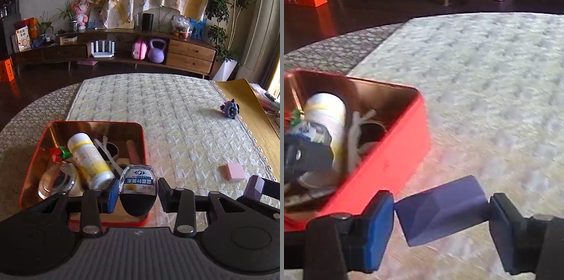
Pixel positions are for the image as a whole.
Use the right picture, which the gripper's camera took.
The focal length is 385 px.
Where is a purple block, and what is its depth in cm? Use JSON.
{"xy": [440, 211], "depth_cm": 13.3}
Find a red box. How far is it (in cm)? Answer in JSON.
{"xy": [399, 141], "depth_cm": 33.1}
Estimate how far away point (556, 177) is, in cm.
34.0
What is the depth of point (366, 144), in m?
0.377
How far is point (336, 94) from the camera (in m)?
0.426
